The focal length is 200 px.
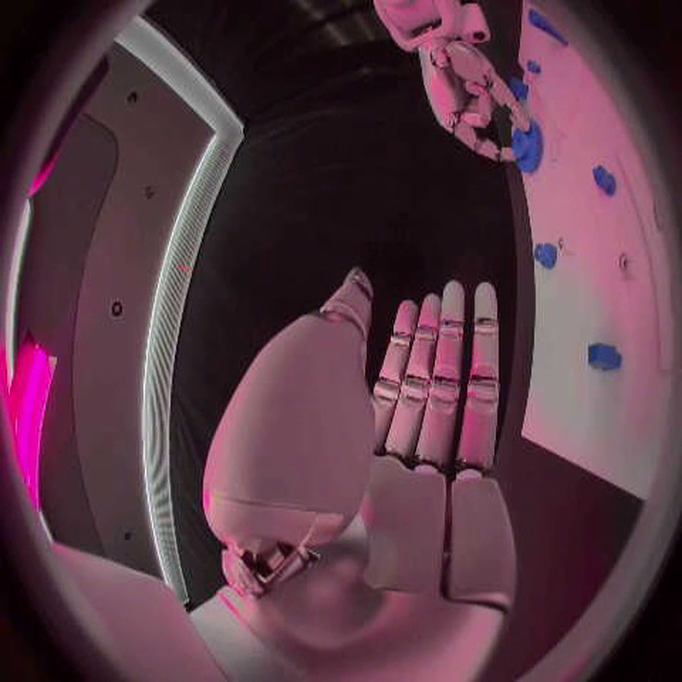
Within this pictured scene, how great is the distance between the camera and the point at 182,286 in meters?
1.04

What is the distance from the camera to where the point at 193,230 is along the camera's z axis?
109.3 centimetres

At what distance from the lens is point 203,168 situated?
3.716 feet
